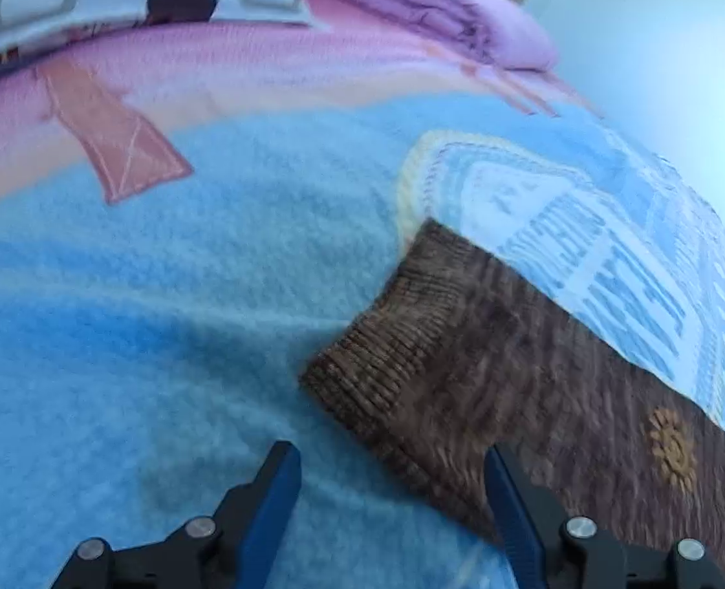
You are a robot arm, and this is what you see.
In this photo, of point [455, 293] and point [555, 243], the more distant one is point [555, 243].
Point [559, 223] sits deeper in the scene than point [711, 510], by 0.138 m.
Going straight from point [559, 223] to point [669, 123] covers 1.869 m.
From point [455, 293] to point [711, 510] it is 0.218 m.
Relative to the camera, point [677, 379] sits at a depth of 0.214 m.
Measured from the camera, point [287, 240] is 0.168 m away.
